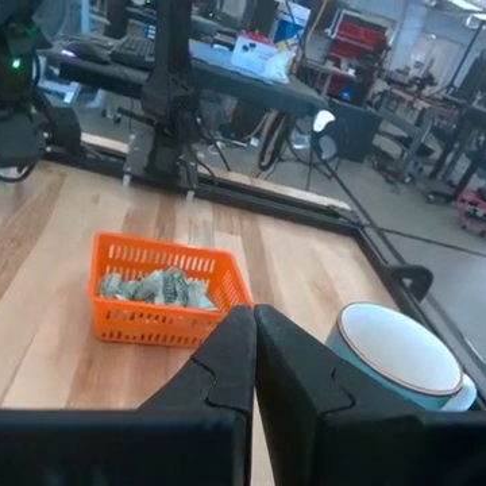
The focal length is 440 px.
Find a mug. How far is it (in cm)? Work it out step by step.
Pixel: (378, 339)
Opposite edges: (339, 315), (474, 400)
Size in pixels = √((474 − 339)² + (400 − 315)²) = 160 px
True size ≈ 12.7 cm
Distance from the camera = focal length × true size ÷ size in pixels = 440 × 12.7 ÷ 160 = 34.9 cm
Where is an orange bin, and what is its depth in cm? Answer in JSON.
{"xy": [138, 323], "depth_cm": 39.2}
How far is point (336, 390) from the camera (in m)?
0.064
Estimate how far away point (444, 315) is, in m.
2.492
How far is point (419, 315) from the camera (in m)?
0.584
